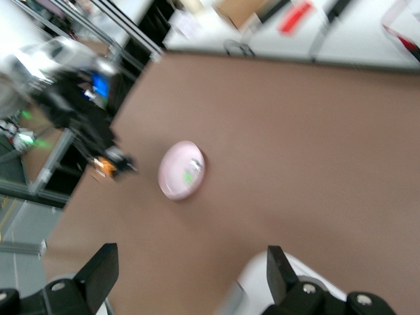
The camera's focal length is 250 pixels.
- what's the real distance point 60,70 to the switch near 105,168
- 18.5 centimetres.
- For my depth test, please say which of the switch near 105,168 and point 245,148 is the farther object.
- Point 245,148.
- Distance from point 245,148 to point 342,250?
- 35.0 centimetres.
